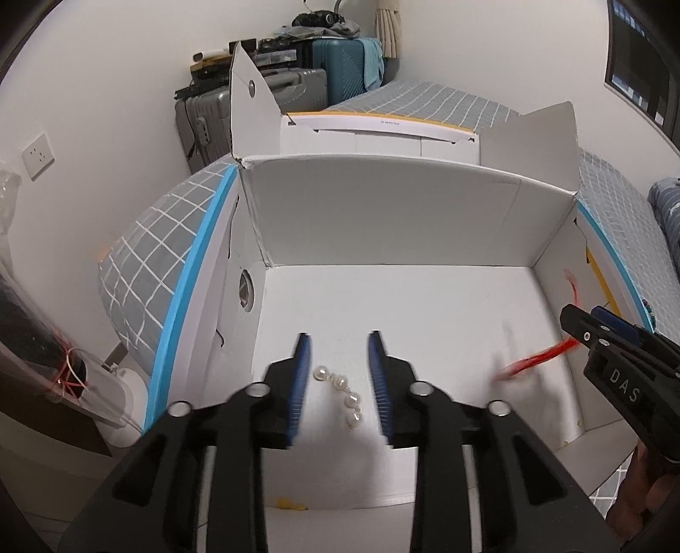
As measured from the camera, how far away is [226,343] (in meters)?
0.151

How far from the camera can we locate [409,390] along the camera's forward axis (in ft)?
0.255

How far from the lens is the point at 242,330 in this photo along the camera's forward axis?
0.185 metres

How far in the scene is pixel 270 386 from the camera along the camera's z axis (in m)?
0.080

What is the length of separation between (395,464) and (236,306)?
16.5cm

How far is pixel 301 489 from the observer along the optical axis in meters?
0.143

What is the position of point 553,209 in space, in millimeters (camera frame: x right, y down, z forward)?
(225, -73, 197)

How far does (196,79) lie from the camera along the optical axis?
0.510 metres

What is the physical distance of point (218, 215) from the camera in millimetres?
139

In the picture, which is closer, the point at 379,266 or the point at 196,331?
the point at 196,331

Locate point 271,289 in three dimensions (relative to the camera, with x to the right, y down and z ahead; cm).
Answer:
(-6.3, 1.0, 24.4)

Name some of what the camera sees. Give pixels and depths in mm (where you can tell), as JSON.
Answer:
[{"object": "short pearl strand", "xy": [352, 400]}, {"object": "white cardboard box", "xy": [395, 221], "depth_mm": 220}]

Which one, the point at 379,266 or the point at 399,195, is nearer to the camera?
the point at 399,195

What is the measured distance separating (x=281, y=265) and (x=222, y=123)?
47.3cm

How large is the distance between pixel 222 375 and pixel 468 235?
24.0 centimetres

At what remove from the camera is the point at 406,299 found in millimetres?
242

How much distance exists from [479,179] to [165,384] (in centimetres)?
24.4

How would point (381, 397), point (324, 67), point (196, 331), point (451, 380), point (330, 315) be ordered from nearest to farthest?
point (381, 397), point (196, 331), point (451, 380), point (330, 315), point (324, 67)
